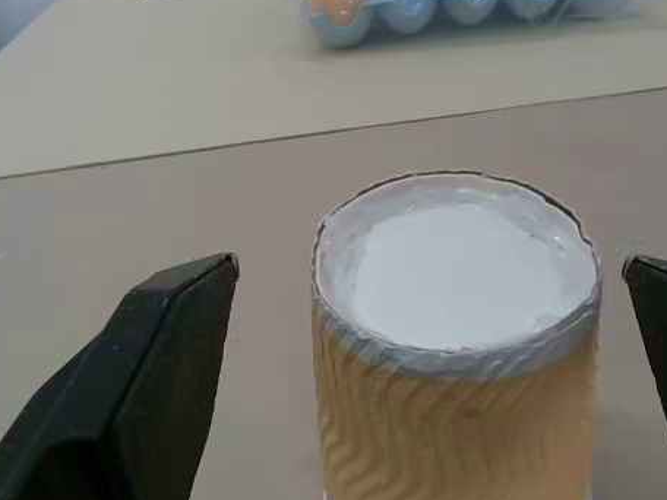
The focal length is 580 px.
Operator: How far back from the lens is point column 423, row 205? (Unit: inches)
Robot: 4.8 inches from the camera.
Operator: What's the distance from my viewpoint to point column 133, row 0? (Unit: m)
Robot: Roughly 0.600 meters from the viewpoint.
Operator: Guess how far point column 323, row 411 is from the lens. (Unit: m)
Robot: 0.117 meters from the camera.
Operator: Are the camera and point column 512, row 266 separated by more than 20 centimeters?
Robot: No
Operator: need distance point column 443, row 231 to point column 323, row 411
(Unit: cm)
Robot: approx 4.3 centimeters
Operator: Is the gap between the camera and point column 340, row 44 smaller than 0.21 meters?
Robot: No
